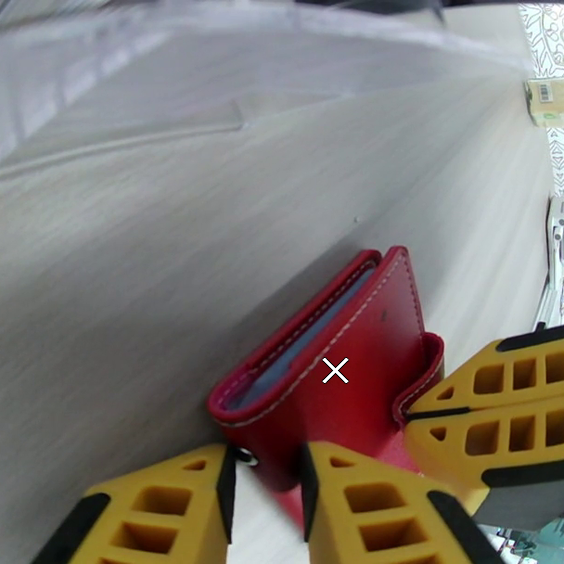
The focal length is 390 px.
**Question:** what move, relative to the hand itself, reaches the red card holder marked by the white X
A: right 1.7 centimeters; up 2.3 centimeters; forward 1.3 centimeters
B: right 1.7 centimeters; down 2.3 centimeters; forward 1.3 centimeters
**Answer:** A

